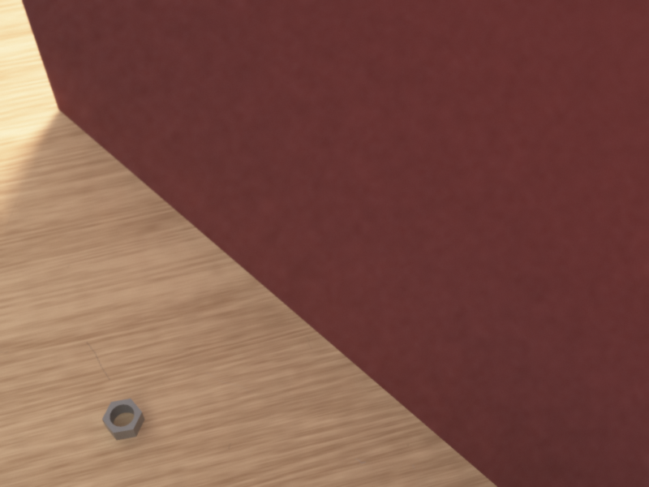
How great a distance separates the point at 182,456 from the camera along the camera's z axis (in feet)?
0.899

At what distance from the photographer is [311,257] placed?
0.875 feet

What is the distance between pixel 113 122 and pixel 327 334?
0.099m

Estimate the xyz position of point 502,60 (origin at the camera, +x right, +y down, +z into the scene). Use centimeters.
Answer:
(2.9, -3.0, 16.1)

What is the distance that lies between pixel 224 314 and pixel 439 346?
3.27 inches

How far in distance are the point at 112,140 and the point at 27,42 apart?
0.239 ft

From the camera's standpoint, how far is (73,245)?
31.7 centimetres

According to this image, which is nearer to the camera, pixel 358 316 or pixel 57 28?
pixel 358 316

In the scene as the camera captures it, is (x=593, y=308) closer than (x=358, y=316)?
Yes

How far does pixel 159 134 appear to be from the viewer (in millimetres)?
294

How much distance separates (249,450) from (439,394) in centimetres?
5.6

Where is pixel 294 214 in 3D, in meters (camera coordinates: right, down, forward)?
(-0.008, -0.007, 0.258)

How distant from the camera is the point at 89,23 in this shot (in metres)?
0.282

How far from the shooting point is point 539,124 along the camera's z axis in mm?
164

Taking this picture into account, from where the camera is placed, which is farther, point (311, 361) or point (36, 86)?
point (36, 86)

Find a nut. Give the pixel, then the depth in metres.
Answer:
(120,409), 0.280 metres

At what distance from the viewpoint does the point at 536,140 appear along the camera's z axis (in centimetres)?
16.7

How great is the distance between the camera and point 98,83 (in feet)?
1.005
